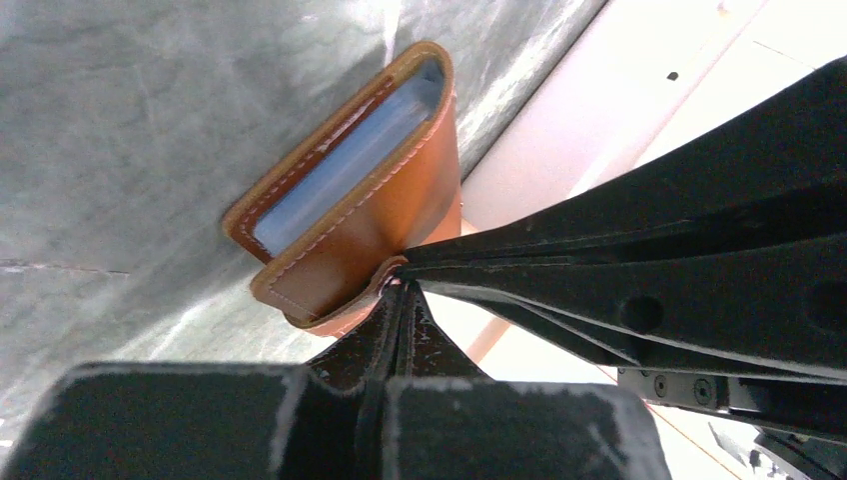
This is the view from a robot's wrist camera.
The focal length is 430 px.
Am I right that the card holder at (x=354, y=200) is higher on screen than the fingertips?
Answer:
yes
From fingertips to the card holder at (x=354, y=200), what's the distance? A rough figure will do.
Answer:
roughly 56 millimetres
